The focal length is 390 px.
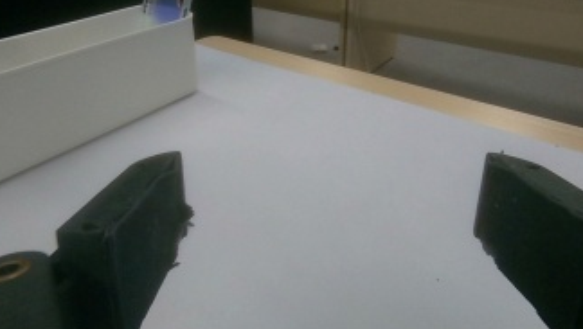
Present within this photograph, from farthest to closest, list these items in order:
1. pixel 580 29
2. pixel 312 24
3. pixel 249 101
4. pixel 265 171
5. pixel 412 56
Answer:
pixel 312 24
pixel 412 56
pixel 580 29
pixel 249 101
pixel 265 171

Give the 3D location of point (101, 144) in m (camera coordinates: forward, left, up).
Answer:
(0.395, 0.191, 0.020)

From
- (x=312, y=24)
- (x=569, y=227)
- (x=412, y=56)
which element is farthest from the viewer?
(x=312, y=24)

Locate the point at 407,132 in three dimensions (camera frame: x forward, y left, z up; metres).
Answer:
(0.405, -0.121, 0.034)

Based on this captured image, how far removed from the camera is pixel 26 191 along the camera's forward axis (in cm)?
33.9

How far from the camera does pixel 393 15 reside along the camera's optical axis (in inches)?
68.44

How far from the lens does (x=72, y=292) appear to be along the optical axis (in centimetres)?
6.3

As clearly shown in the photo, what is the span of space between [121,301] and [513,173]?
3.27 inches

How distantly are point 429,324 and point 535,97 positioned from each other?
2134 mm

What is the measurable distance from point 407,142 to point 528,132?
0.157 metres

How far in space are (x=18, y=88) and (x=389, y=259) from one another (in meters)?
0.326

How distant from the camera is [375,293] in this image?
0.250 meters

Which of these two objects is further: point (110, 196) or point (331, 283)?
point (331, 283)

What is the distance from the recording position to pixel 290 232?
0.966 feet

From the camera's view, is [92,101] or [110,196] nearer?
[110,196]

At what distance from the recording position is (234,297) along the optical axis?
0.822 feet

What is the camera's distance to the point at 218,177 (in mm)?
351

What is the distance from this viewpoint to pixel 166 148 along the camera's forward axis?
0.390 meters

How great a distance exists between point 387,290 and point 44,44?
1.347 ft

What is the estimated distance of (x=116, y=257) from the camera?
0.063 metres

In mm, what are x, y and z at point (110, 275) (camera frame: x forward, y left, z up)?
(63, 29, -18)

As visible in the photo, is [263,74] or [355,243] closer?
[355,243]

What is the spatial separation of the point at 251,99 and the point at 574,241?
1.387 ft
